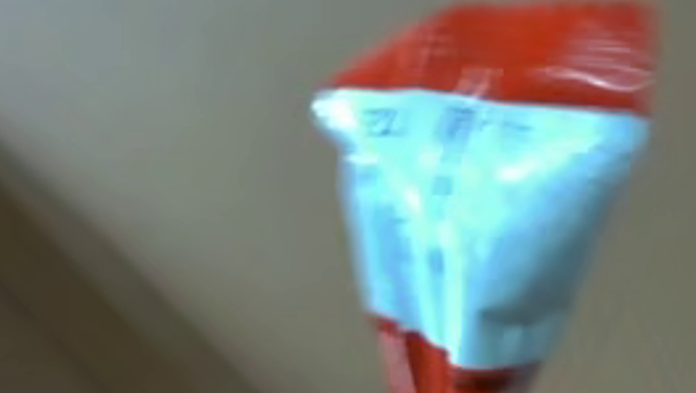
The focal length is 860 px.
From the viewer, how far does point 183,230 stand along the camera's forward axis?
78.9cm

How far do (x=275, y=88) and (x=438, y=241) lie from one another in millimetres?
445

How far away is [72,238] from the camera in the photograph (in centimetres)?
98.0

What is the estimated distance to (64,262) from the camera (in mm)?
970

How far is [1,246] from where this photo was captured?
95.5 cm

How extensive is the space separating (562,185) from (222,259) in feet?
2.30

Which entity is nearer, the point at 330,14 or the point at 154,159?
the point at 330,14

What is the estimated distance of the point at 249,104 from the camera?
1.819 feet

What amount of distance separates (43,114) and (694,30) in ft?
2.15

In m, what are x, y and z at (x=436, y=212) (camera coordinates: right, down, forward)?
(0.009, 0.002, 0.086)

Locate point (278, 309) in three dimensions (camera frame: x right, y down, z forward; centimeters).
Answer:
(-5.9, 10.1, 77.2)

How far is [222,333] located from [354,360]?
22.8cm

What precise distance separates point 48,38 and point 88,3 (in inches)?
4.00

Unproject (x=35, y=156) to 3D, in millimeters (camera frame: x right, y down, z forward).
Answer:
(-317, -40, 925)

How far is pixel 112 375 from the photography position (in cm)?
95.2

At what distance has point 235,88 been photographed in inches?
21.81

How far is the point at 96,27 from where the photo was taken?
0.63 metres

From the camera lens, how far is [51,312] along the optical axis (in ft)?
3.12

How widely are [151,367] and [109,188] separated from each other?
0.765 feet
